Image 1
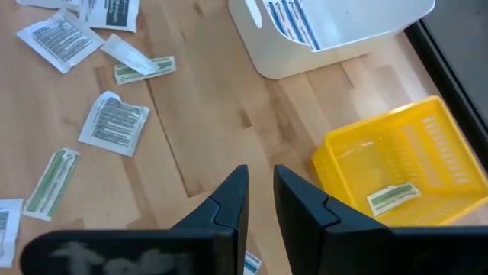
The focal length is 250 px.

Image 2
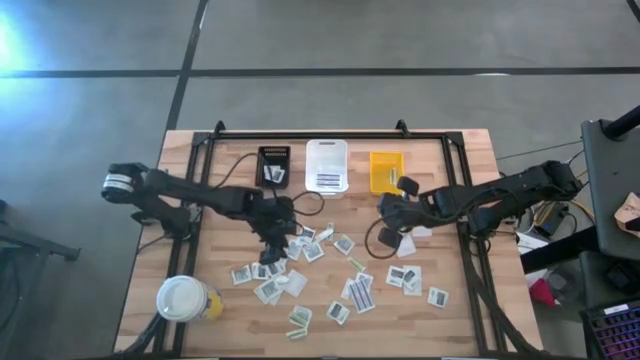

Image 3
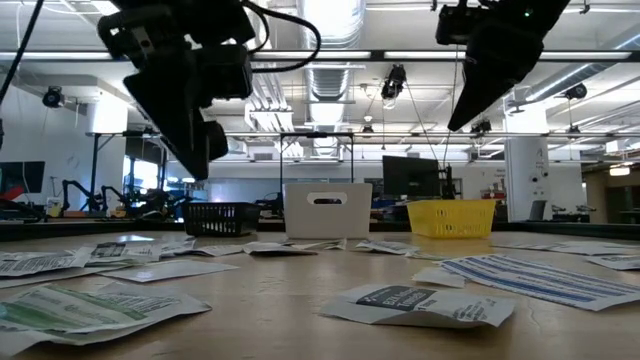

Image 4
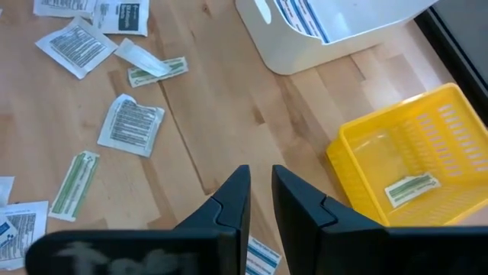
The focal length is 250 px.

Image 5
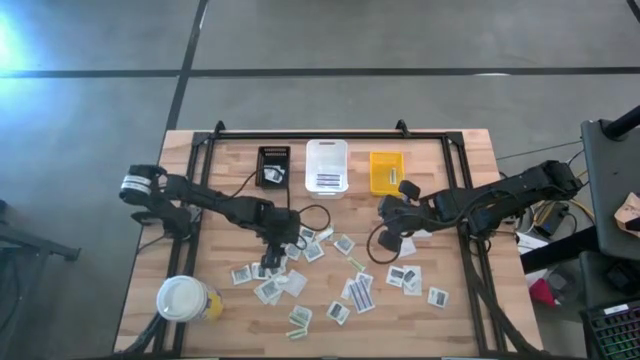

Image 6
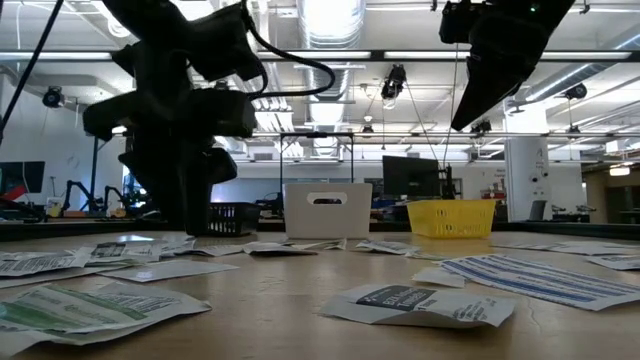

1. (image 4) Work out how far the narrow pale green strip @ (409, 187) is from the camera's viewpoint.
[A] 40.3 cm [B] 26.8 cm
B
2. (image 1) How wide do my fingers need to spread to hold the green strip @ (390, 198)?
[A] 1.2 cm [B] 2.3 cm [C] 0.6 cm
B
